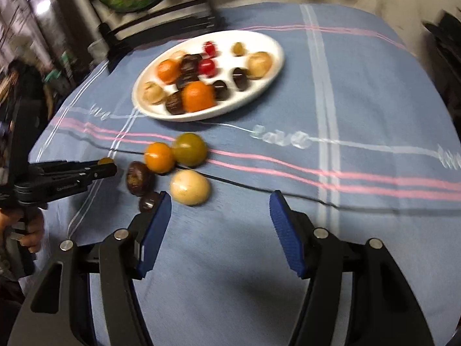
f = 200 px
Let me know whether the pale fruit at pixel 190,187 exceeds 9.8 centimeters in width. No
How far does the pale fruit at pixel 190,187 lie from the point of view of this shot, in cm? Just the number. 18.7
